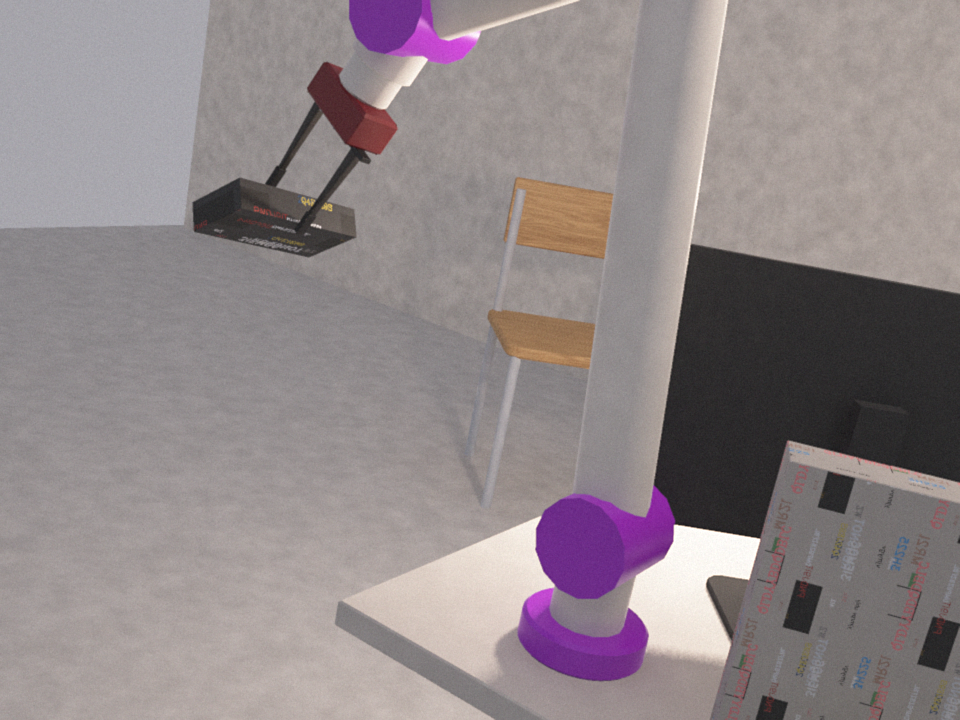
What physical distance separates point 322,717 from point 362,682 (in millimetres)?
144

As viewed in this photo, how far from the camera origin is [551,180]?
4.440 metres

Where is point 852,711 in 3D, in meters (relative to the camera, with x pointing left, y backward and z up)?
(-0.319, -0.957, -0.301)

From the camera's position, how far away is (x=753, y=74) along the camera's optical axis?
3.897 meters

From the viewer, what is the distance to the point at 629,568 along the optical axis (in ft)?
3.485

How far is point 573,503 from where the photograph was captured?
1074 mm

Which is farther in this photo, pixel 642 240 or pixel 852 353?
pixel 852 353

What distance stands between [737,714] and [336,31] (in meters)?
4.523

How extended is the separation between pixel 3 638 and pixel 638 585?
1300 millimetres

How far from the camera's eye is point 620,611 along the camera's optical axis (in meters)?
1.114

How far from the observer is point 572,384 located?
4.364 meters

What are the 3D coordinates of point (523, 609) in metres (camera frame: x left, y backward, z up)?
(-0.044, -1.143, -0.255)

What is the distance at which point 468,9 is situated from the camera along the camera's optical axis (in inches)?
44.41

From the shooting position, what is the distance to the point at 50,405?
10.338 feet

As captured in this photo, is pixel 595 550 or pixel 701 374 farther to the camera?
pixel 701 374

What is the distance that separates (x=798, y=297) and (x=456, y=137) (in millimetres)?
3645

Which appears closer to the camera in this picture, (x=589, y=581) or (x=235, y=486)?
(x=589, y=581)
